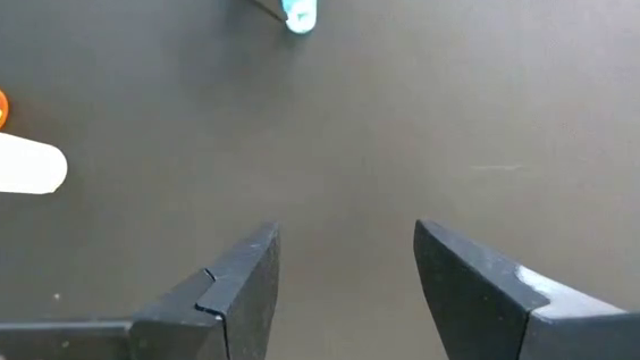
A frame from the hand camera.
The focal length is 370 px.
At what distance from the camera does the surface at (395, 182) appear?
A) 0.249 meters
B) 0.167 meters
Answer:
A
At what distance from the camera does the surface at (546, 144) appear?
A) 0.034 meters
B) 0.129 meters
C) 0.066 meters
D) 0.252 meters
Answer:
D
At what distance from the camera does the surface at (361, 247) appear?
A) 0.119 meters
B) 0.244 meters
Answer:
B
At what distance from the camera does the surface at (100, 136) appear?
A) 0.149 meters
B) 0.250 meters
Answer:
B
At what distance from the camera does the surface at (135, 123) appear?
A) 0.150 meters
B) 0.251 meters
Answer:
B
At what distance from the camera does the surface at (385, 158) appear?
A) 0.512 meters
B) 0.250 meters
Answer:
B
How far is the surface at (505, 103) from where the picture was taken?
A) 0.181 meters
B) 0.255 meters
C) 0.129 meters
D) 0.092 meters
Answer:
B
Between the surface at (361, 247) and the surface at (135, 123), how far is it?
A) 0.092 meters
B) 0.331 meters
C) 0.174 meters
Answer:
C
